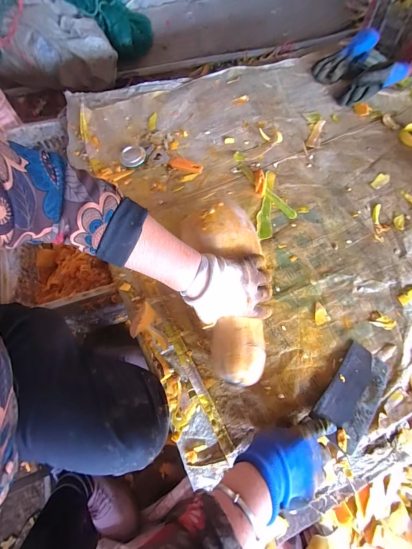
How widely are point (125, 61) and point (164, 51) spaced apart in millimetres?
211

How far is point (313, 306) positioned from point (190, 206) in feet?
1.094

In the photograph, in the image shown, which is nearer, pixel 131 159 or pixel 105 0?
pixel 131 159

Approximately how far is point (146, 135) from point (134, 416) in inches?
24.49

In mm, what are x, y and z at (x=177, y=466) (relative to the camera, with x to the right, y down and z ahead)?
(-72, 494, 647)

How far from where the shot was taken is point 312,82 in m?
0.731

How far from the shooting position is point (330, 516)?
392 millimetres

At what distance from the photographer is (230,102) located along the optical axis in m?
0.690

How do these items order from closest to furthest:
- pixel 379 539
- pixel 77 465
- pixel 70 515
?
pixel 77 465
pixel 379 539
pixel 70 515

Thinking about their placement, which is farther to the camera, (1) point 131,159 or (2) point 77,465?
(1) point 131,159

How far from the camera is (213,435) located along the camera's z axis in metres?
0.415

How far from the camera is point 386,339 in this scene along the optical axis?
474 millimetres

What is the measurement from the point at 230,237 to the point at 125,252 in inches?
6.46

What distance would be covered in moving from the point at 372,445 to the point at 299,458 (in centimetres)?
18.3

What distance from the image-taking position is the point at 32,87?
1.069 metres

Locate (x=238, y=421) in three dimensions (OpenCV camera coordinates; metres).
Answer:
(0.054, 0.243, 0.415)

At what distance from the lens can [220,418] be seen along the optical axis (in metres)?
0.418

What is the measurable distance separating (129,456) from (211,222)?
0.347m

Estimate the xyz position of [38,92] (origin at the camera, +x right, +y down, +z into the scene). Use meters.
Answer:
(-0.722, -0.784, 1.083)

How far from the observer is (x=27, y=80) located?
3.431 ft

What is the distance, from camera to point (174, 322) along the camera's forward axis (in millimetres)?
473

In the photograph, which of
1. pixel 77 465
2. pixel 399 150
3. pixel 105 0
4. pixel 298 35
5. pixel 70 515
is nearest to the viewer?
pixel 77 465

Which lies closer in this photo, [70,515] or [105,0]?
[70,515]
